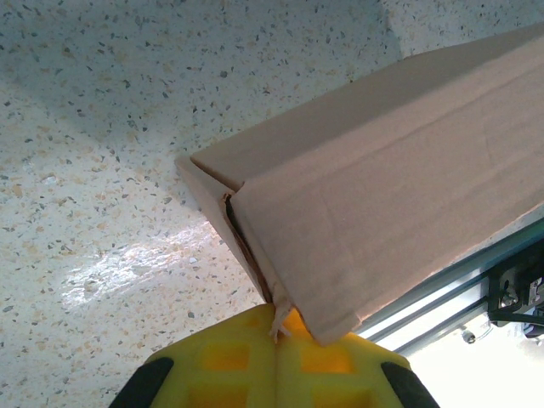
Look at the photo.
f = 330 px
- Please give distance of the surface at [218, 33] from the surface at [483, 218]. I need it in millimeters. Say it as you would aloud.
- One hundred forty millimetres
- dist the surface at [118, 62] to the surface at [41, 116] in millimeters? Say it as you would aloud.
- Forty-one millimetres
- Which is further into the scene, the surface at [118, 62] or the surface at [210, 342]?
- The surface at [118, 62]
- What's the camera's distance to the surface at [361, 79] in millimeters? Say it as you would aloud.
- One hundred eighty-eight millimetres
